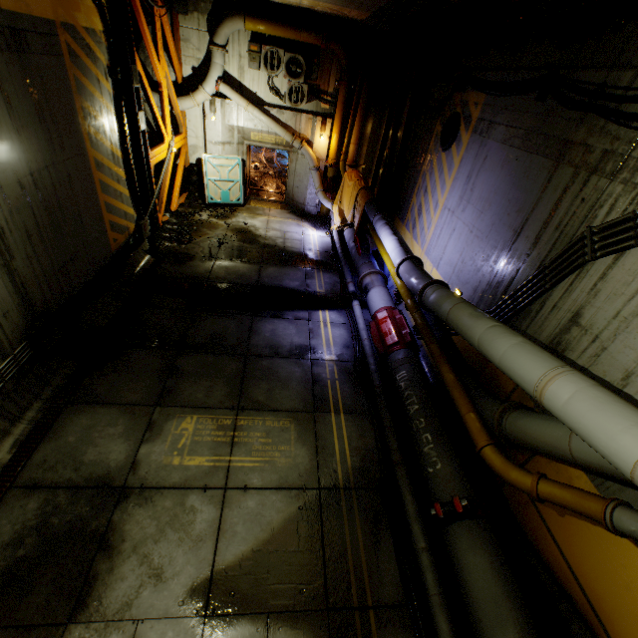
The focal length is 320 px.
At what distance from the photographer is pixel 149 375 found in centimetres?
650

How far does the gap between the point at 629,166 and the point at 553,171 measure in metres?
1.14

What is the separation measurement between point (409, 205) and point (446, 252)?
10.3ft

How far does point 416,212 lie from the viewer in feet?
31.3

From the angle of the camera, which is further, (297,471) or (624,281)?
(297,471)

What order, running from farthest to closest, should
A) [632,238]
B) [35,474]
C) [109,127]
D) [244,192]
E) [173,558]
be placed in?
[244,192]
[109,127]
[35,474]
[173,558]
[632,238]

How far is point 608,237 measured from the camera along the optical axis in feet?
12.8

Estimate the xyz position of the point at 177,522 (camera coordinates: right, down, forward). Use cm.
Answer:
(-201, 291, 455)

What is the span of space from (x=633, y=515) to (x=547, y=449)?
0.91 meters

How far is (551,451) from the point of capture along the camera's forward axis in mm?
3682

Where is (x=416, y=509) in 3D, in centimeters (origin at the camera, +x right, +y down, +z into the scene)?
(150, 294, 491)

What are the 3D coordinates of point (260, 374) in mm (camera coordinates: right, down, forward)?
(-1278, 1212, 6988)

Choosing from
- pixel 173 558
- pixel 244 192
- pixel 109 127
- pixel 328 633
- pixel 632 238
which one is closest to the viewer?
pixel 632 238

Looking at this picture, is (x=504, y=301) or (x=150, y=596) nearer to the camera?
(x=150, y=596)

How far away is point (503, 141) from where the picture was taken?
598 centimetres

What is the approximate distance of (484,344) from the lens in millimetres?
4184

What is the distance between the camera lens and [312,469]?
18.0ft

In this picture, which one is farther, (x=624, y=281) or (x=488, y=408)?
(x=488, y=408)

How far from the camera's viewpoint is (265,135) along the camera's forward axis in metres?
13.7

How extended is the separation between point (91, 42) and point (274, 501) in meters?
9.58

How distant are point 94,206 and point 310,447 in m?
7.04

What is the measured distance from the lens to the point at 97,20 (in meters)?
6.71

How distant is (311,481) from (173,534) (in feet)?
6.91
